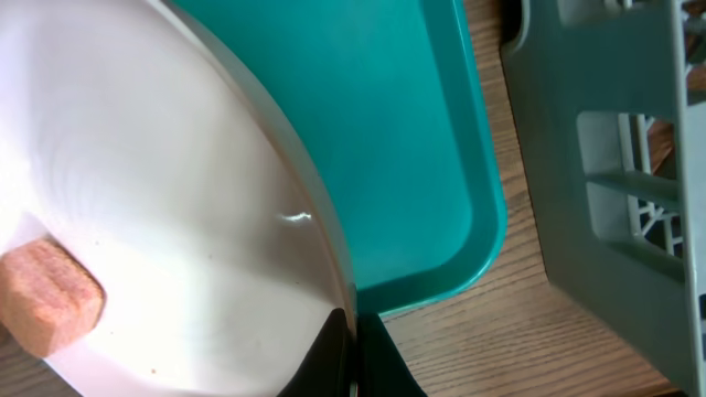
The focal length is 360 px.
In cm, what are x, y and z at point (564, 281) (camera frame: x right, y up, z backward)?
(12.6, -4.9, -21.2)

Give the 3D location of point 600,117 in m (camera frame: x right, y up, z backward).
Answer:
(0.099, 0.033, -0.142)

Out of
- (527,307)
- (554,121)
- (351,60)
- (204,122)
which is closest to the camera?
(204,122)

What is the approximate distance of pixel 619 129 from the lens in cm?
13.7

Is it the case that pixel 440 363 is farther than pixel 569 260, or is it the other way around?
pixel 440 363

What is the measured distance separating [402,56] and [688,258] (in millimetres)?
147

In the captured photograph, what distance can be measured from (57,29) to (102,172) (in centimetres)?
4.0

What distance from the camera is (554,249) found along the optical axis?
20.9 centimetres

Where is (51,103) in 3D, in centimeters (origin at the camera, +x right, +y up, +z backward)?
(-8.6, 2.8, -10.1)

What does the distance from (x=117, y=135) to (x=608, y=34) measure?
161 mm

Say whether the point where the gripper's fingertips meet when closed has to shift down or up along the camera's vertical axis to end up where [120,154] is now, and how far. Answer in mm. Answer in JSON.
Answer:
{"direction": "up", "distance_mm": 47}

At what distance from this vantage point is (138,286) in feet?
0.41

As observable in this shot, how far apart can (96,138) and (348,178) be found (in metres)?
0.13

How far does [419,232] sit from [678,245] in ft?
0.39

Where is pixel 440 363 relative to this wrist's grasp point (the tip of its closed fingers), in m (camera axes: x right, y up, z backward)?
(0.062, -0.081, -0.156)

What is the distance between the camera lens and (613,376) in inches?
9.98

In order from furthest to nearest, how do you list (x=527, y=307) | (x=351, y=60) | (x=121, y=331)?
1. (x=527, y=307)
2. (x=351, y=60)
3. (x=121, y=331)

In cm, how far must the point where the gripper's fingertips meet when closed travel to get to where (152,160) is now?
7.5

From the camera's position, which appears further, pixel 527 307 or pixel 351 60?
pixel 527 307

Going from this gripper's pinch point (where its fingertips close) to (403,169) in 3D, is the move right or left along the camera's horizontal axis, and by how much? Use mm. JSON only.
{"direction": "right", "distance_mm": 29}

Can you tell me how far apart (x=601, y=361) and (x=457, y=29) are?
0.24 meters

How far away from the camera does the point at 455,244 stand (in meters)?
0.22

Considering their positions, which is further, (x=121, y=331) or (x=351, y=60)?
(x=351, y=60)

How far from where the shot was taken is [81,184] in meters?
0.11

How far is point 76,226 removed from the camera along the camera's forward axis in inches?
4.62

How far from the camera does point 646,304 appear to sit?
0.483 feet

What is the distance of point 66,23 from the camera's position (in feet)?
0.30
